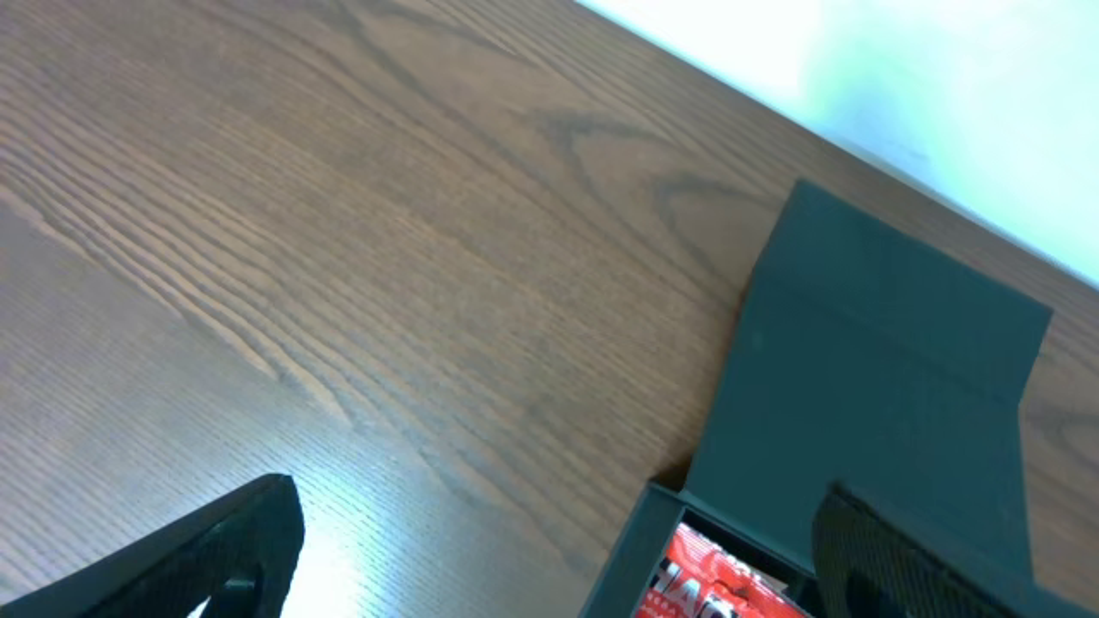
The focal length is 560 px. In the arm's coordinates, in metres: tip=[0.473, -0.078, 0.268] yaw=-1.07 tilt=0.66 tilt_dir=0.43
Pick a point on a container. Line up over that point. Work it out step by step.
Container: at (893, 378)
Where the gripper would land: (526, 447)
Offset right in the image ≈ 0.240 m
Offset up in the image ≈ 0.047 m
Image right, in the arm's axes = (cos(yaw), sin(yaw)) = (cos(-1.07), sin(-1.07)) = (0.480, -0.877)
Image up, in the arm's axes = (-sin(yaw), cos(yaw)) = (0.877, 0.480)
Move = offset right × image right + offset up × image up = 0.240 × (0.480, -0.877) + 0.047 × (0.877, 0.480) = (0.156, -0.188) m
New position = tip + move = (0.473, -0.078) + (0.156, -0.188) = (0.629, -0.266) m
Distance to move = √(0.156² + (-0.188)²) = 0.244 m
Lined up to begin with (within 0.02 m)? 0.244 ≥ 0.02, so no
